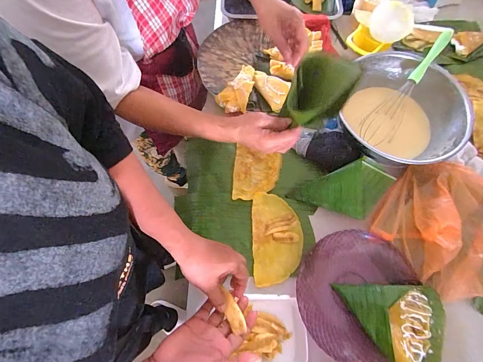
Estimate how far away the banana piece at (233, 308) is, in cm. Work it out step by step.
Edge pixels: (221, 286), (244, 334)
Physical size: about 7.7 cm
Size in the image = sqrt((244 - 221)^2 + (334 - 286)^2) = 53 px
Focal length: about 280 px
Depth = focal length * physical size / size in the image = 280 * 7.7 / 53 = 40.7 cm
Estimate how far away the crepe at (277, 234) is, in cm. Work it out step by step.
Edge pixels: (269, 193), (271, 285)
Physical size: about 17.4 cm
Size in the image = sqrt((271 - 269)^2 + (285 - 193)^2) = 92 px
Depth = focal length * physical size / size in the image = 280 * 17.4 / 92 = 53.0 cm
